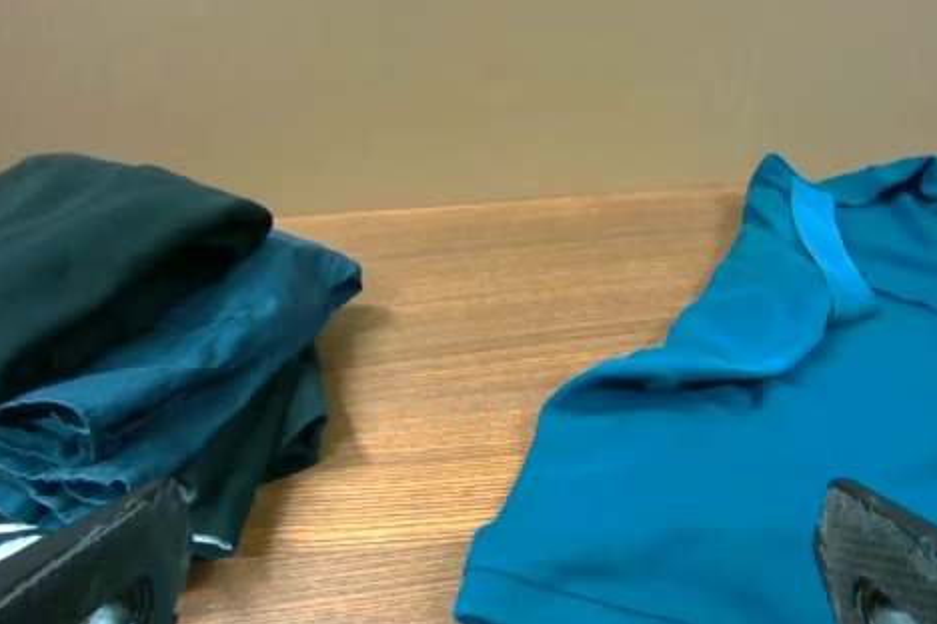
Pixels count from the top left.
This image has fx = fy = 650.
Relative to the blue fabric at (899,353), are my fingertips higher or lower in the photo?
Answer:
Lower.
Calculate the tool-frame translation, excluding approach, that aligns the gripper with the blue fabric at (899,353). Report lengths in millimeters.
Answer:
Right 239 millimetres, down 140 millimetres.
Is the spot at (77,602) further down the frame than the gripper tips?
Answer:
Yes.
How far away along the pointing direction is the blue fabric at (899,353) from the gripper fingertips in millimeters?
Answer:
264 millimetres.
